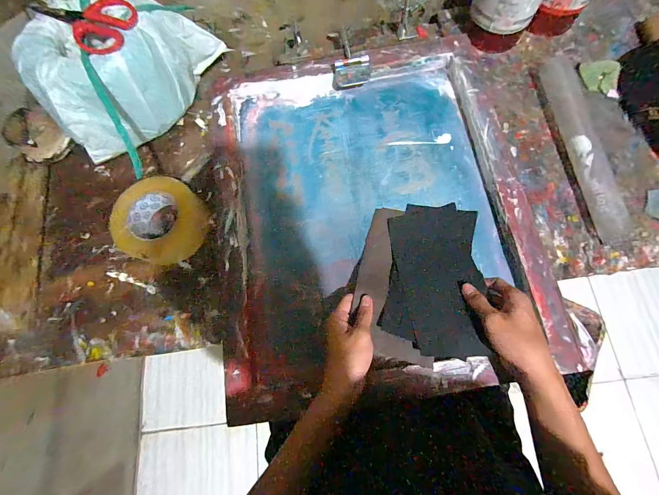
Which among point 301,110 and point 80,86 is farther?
point 301,110

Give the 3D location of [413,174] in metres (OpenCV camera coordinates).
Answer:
(0.142, -0.122, 0.513)

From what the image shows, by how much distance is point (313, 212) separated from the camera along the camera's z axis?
50.2cm

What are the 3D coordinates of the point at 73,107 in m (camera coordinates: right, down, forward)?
(-0.375, -0.205, 0.459)

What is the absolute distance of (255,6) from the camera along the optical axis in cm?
57.6

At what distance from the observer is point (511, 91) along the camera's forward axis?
547 millimetres

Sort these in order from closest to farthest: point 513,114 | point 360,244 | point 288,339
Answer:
point 288,339, point 360,244, point 513,114

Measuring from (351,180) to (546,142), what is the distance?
0.340 m

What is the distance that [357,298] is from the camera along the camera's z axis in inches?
17.18

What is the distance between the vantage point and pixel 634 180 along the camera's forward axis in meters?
0.490

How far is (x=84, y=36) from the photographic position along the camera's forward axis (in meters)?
0.456

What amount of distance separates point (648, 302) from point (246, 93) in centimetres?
146.2

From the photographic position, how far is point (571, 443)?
317 millimetres

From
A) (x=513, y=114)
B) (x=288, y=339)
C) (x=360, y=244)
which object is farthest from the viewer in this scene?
(x=513, y=114)

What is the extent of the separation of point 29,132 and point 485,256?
2.638 feet

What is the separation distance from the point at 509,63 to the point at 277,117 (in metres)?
0.445

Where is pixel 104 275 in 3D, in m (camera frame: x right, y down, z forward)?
(-0.370, 0.047, 0.519)

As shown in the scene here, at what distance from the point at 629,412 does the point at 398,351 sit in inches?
44.00

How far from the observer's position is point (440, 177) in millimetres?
510

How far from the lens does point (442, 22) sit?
620 mm

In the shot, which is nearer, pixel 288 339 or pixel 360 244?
pixel 288 339

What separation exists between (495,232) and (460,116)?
21.8cm

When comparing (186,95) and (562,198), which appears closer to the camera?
(562,198)
